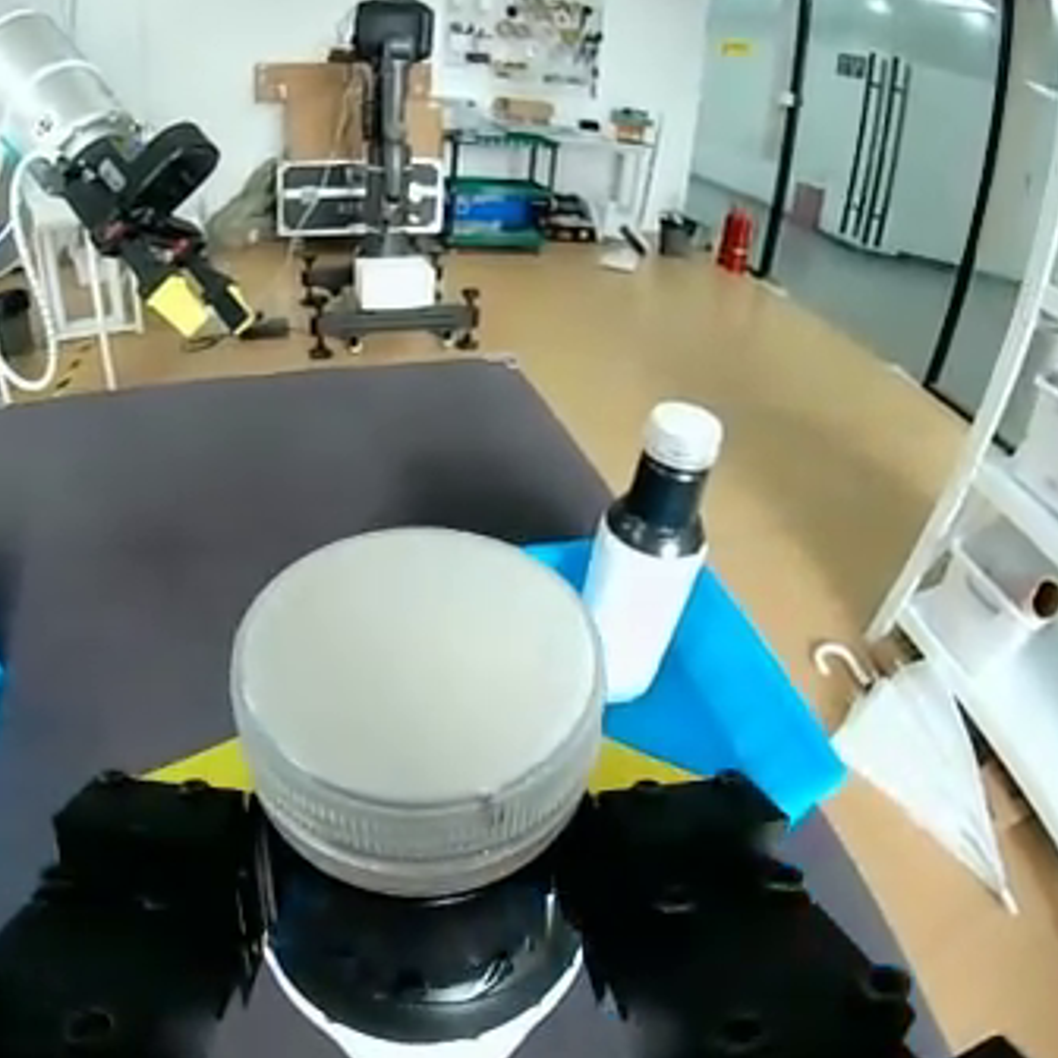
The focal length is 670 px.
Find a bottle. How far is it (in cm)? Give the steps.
Location: (637, 580)
Opposite edges: (598, 530), (697, 571)
Size in pixels = √((697 - 598)² + (571 - 530)²) = 107 px
Actual size ≈ 6.1 cm
Depth = focal length · actual size / size in pixels = 670 · 6.1 / 107 = 38.2 cm
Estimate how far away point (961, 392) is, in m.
2.631
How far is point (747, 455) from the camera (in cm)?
215.0
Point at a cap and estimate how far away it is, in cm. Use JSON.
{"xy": [681, 432], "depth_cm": 32.2}
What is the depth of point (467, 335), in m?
2.747
